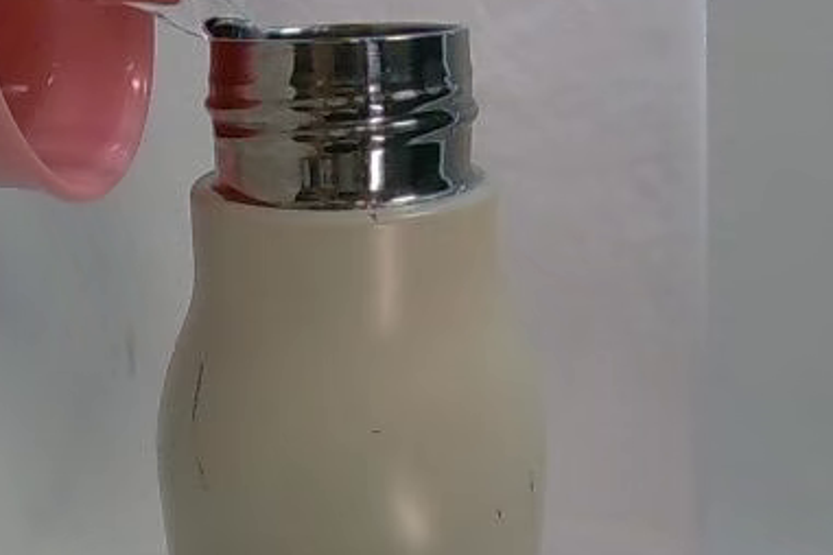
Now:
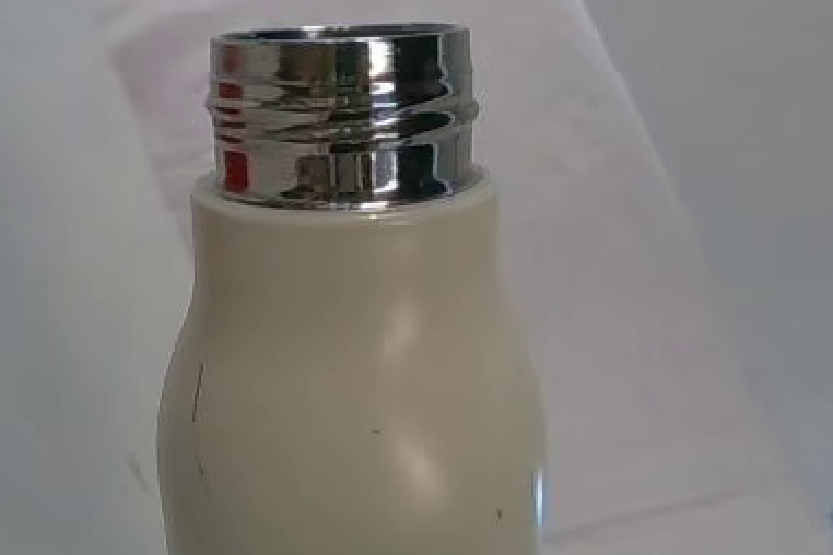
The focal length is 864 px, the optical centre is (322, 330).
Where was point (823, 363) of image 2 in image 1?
[744, 499]
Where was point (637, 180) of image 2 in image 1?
[680, 271]
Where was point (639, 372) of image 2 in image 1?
[603, 445]
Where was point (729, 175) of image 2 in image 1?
[741, 297]
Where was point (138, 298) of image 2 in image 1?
[187, 177]
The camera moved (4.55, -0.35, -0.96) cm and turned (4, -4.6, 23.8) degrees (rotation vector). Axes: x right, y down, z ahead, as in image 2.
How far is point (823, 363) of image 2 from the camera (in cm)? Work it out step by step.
Match in image 1: (744, 499)
Lens distortion: small
Without the rotation = (744, 499) rotated by (-4, 4.6, -23.8) degrees = (884, 359)
Parallax in x = 884 - 823 = 61 px
Pixels from centre = 884 - 322 = 562 px
Depth = (focal length * move right - pixels from centre * move ahead) / parallax = (864 * 4.55 - 562 * (-0.96)) / 61 = (3931.2 - (-539.52)) / 61 = 4470.72 / 61 = 73.3 cm
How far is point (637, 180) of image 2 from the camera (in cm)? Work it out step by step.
Match in image 1: (680, 271)
Lens distortion: small
Without the rotation = (680, 271) rotated by (-4, 4.6, -23.8) degrees = (715, 171)
Parallax in x = 715 - 637 = 78 px
Pixels from centre = 715 - 322 = 393 px
Depth = (focal length * move right - pixels from centre * move ahead) / parallax = (864 * 4.55 - 393 * (-0.96)) / 78 = (3931.2 - (-377.28)) / 78 = 4308.48 / 78 = 55.2 cm
